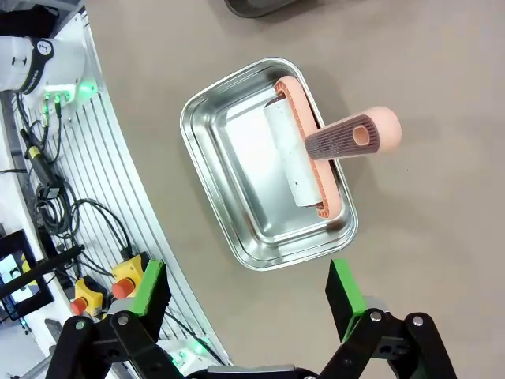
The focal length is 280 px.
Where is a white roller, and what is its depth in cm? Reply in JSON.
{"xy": [288, 141], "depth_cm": 25.2}
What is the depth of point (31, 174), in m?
0.639
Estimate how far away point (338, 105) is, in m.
0.273
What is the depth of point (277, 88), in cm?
24.3
